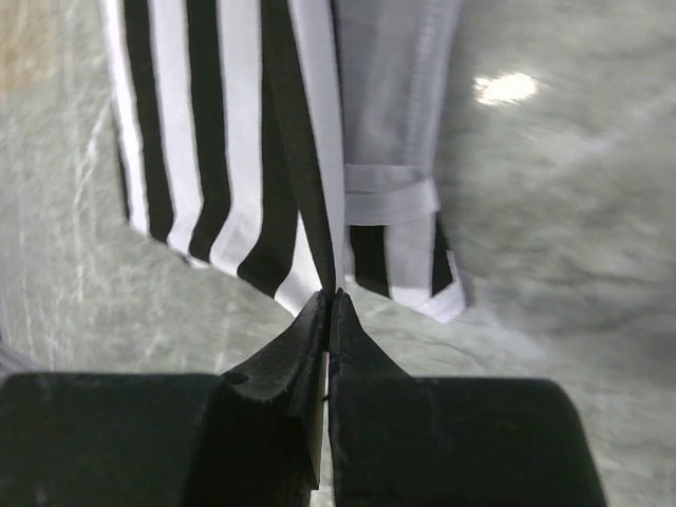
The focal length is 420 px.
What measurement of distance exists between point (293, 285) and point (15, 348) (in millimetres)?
589

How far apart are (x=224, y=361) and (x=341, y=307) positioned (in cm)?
19.1

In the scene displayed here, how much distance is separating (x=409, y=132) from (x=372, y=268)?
6.0cm

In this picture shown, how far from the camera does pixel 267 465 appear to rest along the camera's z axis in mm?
54

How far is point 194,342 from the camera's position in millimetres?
303

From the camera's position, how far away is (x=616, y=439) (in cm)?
15.2

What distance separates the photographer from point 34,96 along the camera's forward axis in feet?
1.19

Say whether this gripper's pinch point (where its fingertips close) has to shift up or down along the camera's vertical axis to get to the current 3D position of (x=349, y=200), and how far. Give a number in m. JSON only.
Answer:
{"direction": "up", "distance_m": 0.041}

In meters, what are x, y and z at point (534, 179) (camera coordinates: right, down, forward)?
(0.067, -0.026, 0.148)

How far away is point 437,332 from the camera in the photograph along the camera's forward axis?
0.18 m

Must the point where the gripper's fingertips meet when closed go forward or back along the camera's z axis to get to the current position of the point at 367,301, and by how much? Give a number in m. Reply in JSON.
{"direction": "forward", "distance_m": 0.054}

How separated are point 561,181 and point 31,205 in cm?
49.1

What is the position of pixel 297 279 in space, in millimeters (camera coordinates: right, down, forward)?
(-24, 14, 203)

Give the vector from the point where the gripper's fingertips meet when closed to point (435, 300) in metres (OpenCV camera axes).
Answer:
(0.042, 0.002, 0.024)

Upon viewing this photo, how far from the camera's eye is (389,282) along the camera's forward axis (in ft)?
0.59

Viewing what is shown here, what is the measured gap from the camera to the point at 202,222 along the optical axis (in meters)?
0.24

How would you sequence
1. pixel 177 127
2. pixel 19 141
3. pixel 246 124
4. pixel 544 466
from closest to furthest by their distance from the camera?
pixel 544 466 → pixel 246 124 → pixel 177 127 → pixel 19 141

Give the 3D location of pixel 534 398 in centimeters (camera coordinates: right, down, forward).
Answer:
(1.5, 1.2, 3.2)

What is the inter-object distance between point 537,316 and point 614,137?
2.68 inches

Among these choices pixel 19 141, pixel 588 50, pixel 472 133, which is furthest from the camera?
pixel 19 141

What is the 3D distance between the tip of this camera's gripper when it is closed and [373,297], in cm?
5.5

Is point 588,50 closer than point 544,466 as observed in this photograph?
No

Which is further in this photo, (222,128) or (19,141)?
(19,141)

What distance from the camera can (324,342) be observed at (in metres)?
0.11

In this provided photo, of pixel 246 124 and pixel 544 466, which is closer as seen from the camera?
pixel 544 466

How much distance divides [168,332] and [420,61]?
0.27m

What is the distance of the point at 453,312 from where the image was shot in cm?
17.6
